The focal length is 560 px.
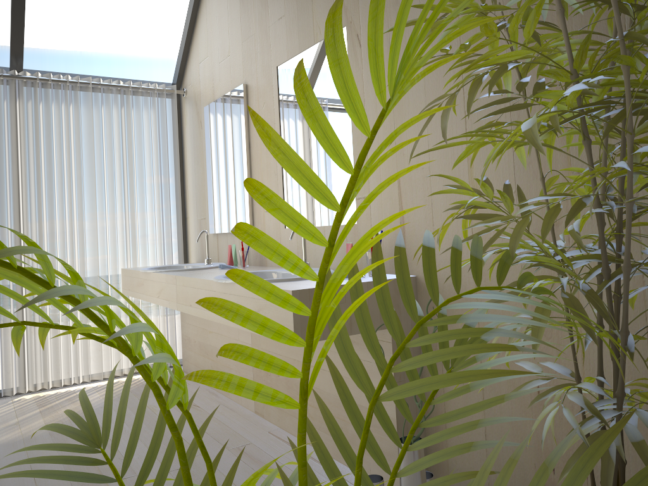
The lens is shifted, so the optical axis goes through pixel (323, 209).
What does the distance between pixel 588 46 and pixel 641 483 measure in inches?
24.3

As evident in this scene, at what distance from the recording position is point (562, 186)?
3.83 feet

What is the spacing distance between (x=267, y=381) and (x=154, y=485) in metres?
2.32

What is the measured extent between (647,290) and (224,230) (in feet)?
8.66

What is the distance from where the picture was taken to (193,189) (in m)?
4.13

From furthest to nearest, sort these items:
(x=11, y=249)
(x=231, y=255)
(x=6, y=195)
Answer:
(x=6, y=195), (x=231, y=255), (x=11, y=249)

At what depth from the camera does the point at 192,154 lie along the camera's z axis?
13.6ft

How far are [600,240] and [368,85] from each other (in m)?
1.56

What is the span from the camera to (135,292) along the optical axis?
353 cm

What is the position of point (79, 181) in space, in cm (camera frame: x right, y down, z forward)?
(-166, -19, 381)

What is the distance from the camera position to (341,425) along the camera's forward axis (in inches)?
90.6

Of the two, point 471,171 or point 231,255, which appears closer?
point 471,171

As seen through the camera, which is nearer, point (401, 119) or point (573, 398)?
point (573, 398)

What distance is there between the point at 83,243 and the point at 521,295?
11.5 feet

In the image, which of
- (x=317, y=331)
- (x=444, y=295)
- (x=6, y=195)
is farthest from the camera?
(x=6, y=195)

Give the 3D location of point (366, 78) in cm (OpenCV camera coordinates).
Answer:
(18, -54, 232)

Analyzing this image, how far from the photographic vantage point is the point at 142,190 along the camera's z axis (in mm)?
4021

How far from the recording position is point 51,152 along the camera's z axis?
3705 mm

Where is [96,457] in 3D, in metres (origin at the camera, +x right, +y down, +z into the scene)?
(-1.02, 1.11, 2.52)

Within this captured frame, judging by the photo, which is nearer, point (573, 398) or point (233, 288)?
point (573, 398)

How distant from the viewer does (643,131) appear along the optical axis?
37.3 inches

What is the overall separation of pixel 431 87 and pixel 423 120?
4.8 inches

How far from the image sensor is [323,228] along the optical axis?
2.63 meters
